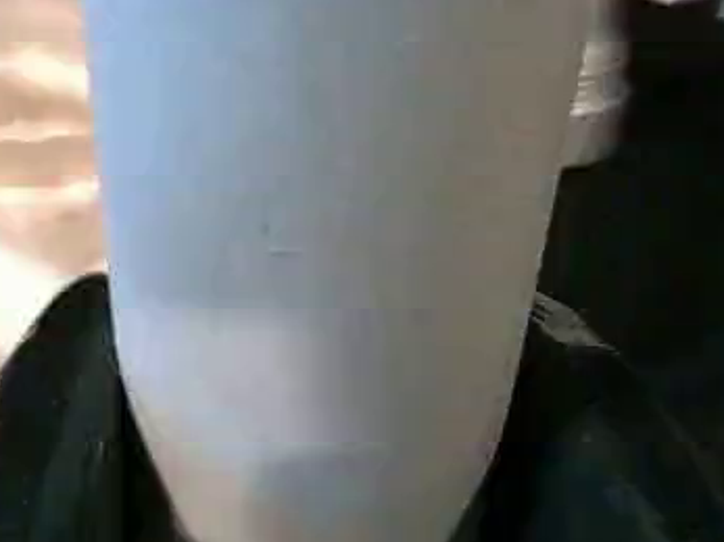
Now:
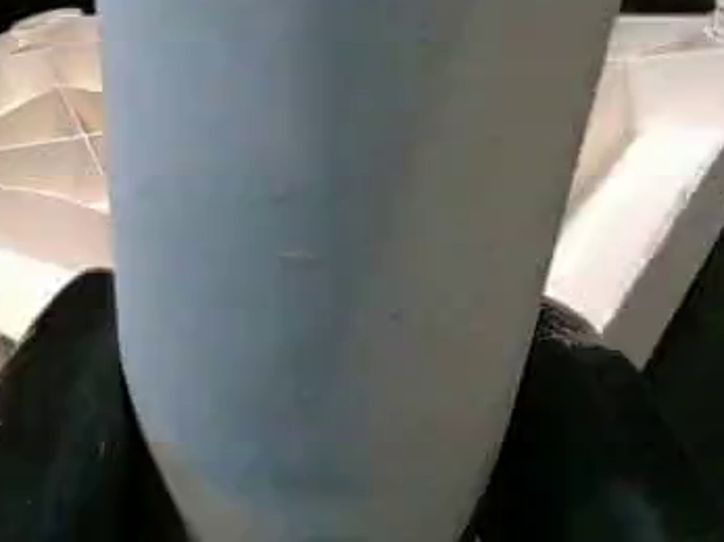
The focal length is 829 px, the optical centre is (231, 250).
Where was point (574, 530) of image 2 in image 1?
on the gripper
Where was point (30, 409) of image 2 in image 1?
on the gripper
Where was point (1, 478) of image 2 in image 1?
on the gripper
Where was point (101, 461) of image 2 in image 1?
on the gripper
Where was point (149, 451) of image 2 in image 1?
on the gripper
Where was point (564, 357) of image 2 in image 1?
on the gripper
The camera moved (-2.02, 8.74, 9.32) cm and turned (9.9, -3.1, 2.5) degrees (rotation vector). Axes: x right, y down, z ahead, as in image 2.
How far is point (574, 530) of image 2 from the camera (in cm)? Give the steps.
Match in image 1: it moves with the camera, so can't triangulate
Estimated depth ≈ 6.3 cm
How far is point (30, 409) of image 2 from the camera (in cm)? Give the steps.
Match in image 1: it moves with the camera, so can't triangulate
Estimated depth ≈ 6.4 cm
